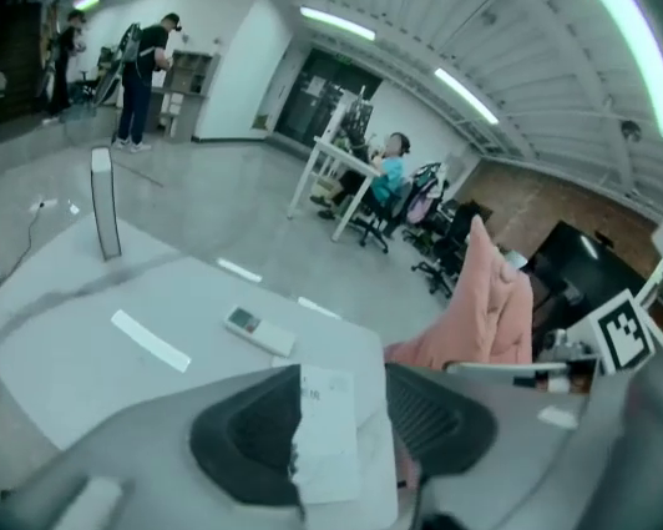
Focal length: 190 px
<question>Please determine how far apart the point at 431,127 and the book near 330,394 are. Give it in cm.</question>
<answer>Measured in 3D, the distance from the point at 431,127 to the book near 330,394 is 511cm.</answer>
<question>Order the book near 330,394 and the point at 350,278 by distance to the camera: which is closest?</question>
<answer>Looking at the book near 330,394 and the point at 350,278, the camera sits closer to the book near 330,394.</answer>
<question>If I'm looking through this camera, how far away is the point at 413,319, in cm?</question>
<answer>From the lens, the point at 413,319 is about 158cm away.</answer>
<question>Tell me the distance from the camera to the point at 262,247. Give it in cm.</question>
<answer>As far as I can tell, the point at 262,247 is 135cm from the camera.</answer>
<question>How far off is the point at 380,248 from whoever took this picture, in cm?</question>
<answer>The distance between the lens and the point at 380,248 is 232cm.</answer>
